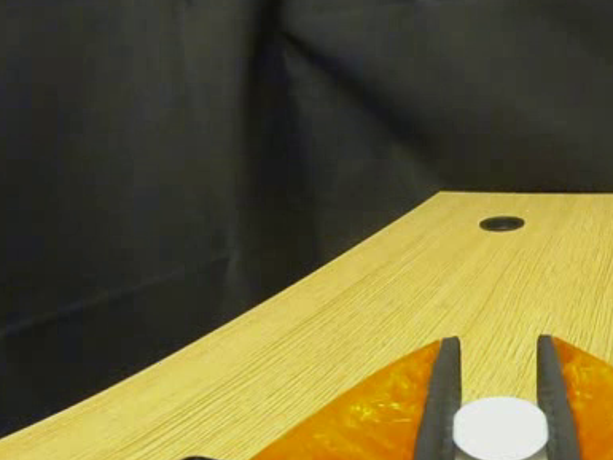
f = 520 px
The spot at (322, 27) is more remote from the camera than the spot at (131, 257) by 155 millimetres.
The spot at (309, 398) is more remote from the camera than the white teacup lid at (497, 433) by 221 millimetres.
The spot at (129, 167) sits 641 millimetres from the camera.
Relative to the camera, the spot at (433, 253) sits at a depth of 569 millimetres.
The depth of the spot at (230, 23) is 711 millimetres.
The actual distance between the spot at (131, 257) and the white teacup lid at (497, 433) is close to 619 millimetres.
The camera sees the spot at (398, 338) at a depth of 393 millimetres.
